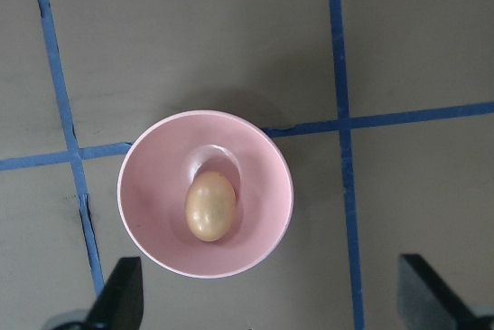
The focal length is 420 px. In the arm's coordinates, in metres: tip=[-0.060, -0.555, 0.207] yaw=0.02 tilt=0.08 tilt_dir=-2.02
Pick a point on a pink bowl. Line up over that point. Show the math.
Pink bowl: at (191, 143)
Spot straight below the gripper: (258, 146)
Error right in the image ≈ -0.056 m
Error up in the image ≈ 0.000 m
Image right, in the arm's axes = (cos(yaw), sin(yaw)) = (cos(0.02), sin(0.02)) = (1.000, 0.020)
Image up, in the arm's axes = (-sin(yaw), cos(yaw)) = (-0.020, 1.000)
Move = error right × image right + error up × image up = -0.056 × (1.000, 0.020) + 0.000 × (-0.020, 1.000) = (-0.056, -0.001) m
Goal = tip + move = (-0.060, -0.555) + (-0.056, -0.001) = (-0.116, -0.556) m
Length of the move = √((-0.056)² + (-0.001)²) = 0.056 m
Lined up already (within 0.02 m)? 0.056 ≥ 0.02, so no
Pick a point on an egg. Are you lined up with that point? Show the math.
Egg: at (210, 199)
Spot straight below the gripper: (258, 146)
Error right in the image ≈ -0.039 m
Error up in the image ≈ -0.042 m
Image right, in the arm's axes = (cos(yaw), sin(yaw)) = (cos(0.02), sin(0.02)) = (1.000, 0.020)
Image up, in the arm's axes = (-sin(yaw), cos(yaw)) = (-0.020, 1.000)
Move = error right × image right + error up × image up = -0.039 × (1.000, 0.020) + (-0.042) × (-0.020, 1.000) = (-0.038, -0.043) m
Goal = tip + move = (-0.060, -0.555) + (-0.038, -0.043) = (-0.098, -0.598) m
Length of the move = √((-0.038)² + (-0.043)²) = 0.057 m
Lined up (within 0.02 m)? 0.057 ≥ 0.02, so no
